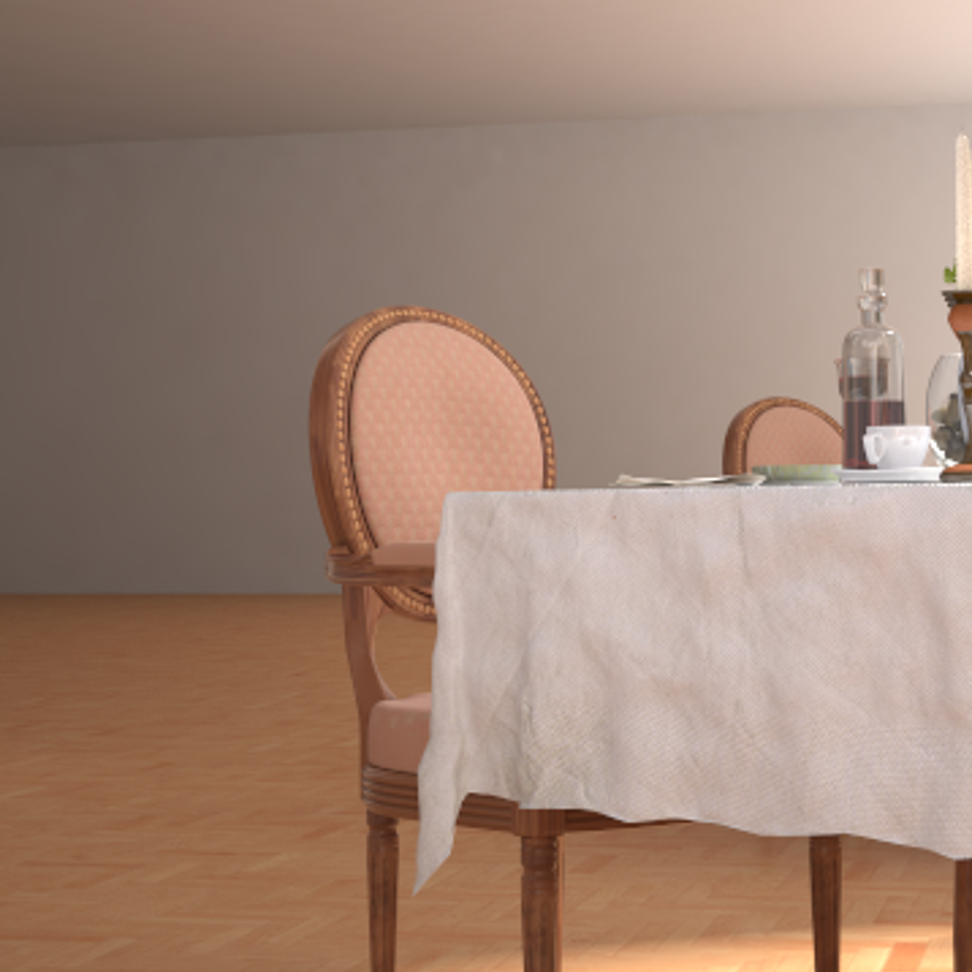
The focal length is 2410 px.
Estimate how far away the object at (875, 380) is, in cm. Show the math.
Edge pixels: (860, 280), (868, 466)
Real span: about 19.1 cm
Span in pixels = sqrt((868 - 860)^2 + (466 - 280)^2) = 186 px
Distance = focal length * real span / span in pixels = 2410 * 19.1 / 186 = 247.5 cm
